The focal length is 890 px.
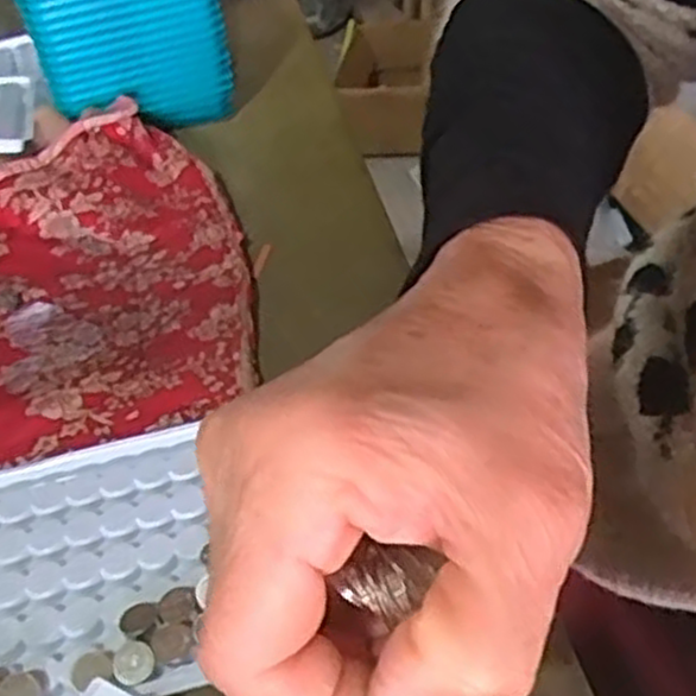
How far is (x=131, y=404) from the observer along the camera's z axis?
328mm

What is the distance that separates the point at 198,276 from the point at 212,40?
0.499 feet

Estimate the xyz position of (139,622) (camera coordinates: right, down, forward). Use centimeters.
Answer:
(-5.9, 7.8, 25.7)

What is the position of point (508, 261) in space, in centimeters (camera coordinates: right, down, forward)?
(3.7, -2.0, 20.1)

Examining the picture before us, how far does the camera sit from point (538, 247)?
0.679 feet

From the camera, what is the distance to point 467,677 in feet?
0.52

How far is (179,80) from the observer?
47.2 centimetres

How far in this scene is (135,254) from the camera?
39.9 cm

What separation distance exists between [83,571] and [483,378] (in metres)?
0.16

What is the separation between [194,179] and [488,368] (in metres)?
0.29

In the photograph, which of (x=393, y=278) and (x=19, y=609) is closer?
(x=19, y=609)

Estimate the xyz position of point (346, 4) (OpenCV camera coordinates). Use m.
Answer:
(-0.004, -0.889, 2.266)

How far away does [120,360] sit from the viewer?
348 mm

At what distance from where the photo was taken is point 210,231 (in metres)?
0.40

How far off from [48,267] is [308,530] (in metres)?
0.28

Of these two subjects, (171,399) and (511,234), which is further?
(171,399)

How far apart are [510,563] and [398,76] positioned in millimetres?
1883

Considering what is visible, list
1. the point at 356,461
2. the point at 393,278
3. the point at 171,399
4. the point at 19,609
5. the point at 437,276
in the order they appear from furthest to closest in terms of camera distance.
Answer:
the point at 393,278
the point at 171,399
the point at 19,609
the point at 437,276
the point at 356,461

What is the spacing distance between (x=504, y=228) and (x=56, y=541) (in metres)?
0.18

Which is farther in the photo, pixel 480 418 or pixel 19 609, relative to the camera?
pixel 19 609

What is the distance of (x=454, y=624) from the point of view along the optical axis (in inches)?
6.27

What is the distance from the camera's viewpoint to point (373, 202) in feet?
1.37

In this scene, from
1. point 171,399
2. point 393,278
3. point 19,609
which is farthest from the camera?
point 393,278
